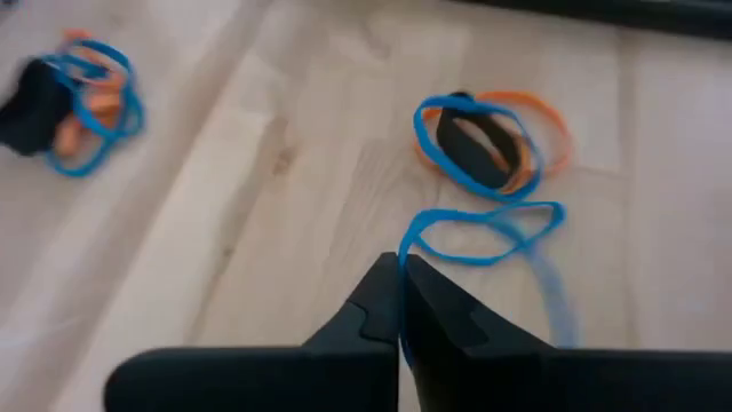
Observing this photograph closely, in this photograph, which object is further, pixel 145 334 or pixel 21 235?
pixel 21 235

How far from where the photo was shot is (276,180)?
0.202m

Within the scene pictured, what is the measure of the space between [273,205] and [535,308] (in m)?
0.138

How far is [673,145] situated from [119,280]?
11.90 inches

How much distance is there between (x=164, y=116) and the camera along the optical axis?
22.2cm

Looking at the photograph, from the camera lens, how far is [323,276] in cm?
17.9

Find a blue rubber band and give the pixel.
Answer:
(486, 234)

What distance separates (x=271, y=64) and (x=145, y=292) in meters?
0.153

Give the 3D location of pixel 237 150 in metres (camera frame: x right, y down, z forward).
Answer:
(-0.074, -0.033, 0.211)

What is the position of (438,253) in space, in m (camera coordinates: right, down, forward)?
(0.035, 0.022, 0.182)

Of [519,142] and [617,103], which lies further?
[617,103]

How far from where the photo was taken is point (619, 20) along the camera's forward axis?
0.246 meters

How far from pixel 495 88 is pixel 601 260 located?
4.51 inches

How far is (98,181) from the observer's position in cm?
20.4

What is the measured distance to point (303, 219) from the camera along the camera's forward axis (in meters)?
0.192

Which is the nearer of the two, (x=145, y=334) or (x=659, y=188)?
(x=145, y=334)

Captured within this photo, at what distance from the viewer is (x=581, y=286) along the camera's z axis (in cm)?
17.4

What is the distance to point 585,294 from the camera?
0.172m
